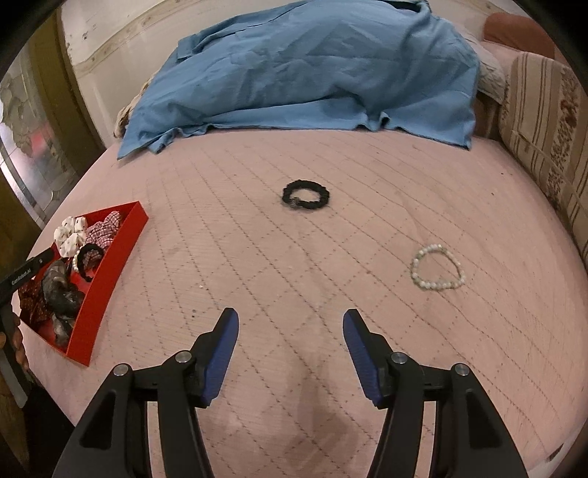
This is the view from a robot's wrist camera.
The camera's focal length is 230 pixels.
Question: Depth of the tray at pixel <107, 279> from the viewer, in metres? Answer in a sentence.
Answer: The range from the camera to the tray at pixel <107, 279> is 0.208 m.

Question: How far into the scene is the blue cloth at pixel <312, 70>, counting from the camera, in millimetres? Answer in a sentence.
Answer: From the lens, the blue cloth at pixel <312, 70> is about 364 mm away.

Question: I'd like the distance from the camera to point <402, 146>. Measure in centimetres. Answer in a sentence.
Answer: Seen from the camera, point <402, 146> lies at a depth of 34.5 cm.

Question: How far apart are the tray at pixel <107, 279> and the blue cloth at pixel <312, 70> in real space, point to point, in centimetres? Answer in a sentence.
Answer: From the tray at pixel <107, 279> to the blue cloth at pixel <312, 70> it is 52.9 cm.

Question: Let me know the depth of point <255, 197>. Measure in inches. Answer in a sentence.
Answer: Seen from the camera, point <255, 197> lies at a depth of 11.4 in.

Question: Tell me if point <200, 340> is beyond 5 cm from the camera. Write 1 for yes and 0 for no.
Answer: 1

